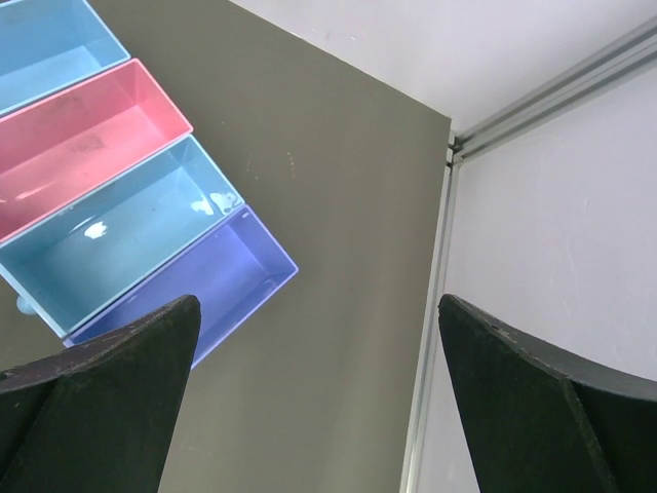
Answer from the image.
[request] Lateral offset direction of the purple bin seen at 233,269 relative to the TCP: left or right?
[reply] left
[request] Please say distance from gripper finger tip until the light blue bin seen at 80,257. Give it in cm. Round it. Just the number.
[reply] 29
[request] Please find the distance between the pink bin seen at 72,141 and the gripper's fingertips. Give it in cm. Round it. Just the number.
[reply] 33
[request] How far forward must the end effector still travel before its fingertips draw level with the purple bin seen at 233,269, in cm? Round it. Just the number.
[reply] 16
